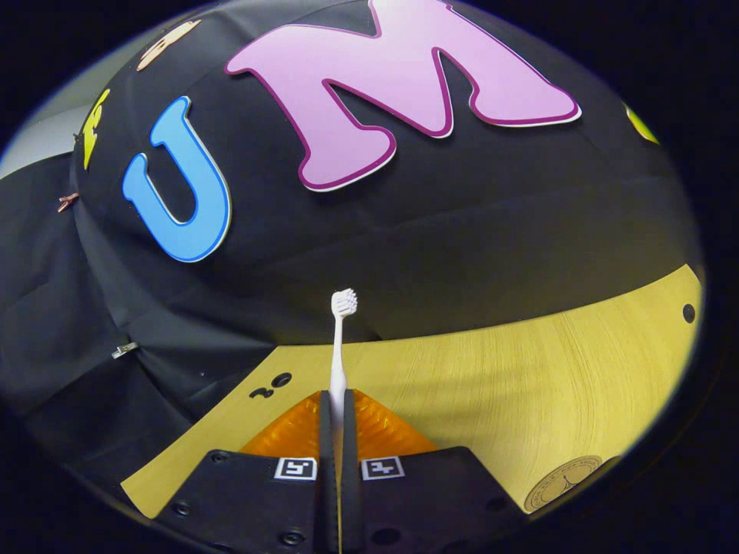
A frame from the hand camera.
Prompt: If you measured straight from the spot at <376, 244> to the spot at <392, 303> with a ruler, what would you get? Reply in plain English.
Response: approx 122 mm

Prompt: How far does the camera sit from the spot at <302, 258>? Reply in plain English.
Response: Estimated at 367 mm.

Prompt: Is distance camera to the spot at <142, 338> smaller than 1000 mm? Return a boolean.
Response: true

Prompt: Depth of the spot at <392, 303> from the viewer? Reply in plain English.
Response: Estimated at 398 mm.

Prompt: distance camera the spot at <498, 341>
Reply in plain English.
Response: Estimated at 354 mm.

